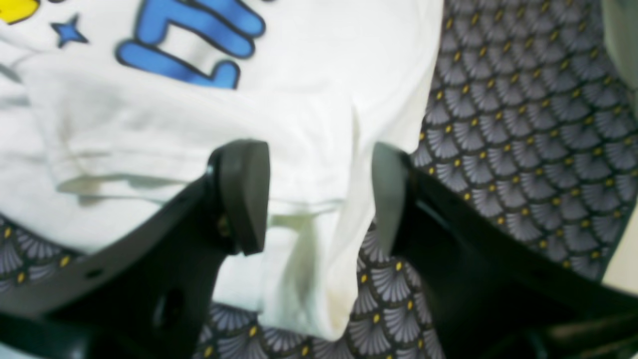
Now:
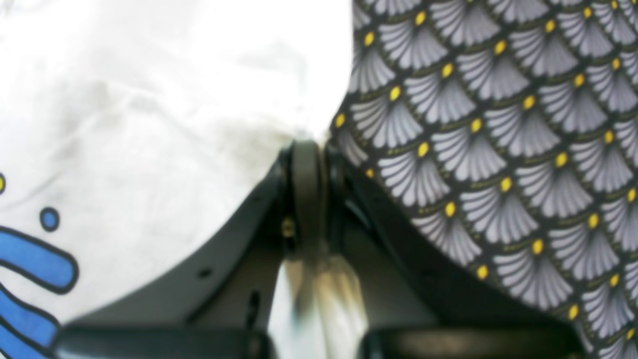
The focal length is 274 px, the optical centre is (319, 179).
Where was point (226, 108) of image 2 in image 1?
[298, 135]
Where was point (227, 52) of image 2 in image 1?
[302, 98]
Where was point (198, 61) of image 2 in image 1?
[283, 100]
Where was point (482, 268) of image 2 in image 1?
hidden
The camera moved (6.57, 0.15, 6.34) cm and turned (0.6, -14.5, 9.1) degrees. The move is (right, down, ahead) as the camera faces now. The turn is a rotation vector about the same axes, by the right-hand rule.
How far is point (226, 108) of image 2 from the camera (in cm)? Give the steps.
In image 1: (298, 135)
Lens distortion: small
Corrected for the turn = (298, 135) rotated by (-0.6, 14.5, -9.1) degrees = (361, 136)
Shift in x = 361 − 226 = 135 px
Pixels from centre = 361 − 319 = 42 px
Depth = (focal length × move right − pixels from centre × move ahead) / shift = (274 × 6.57 − 42 × 6.34) / 135 = (1800.18 − 266.28) / 135 = 1533.9 / 135 = 11.4 cm
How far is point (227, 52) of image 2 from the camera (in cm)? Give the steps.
In image 1: (302, 98)
Lens distortion: small
Corrected for the turn = (302, 98) rotated by (-0.6, 14.5, -9.1) degrees = (359, 98)
Shift in x = 359 − 227 = 132 px
Pixels from centre = 359 − 319 = 40 px
Depth = (focal length × move right − pixels from centre × move ahead) / shift = (274 × 6.57 − 40 × 6.34) / 132 = (1800.18 − 253.6) / 132 = 1546.58 / 132 = 11.7 cm
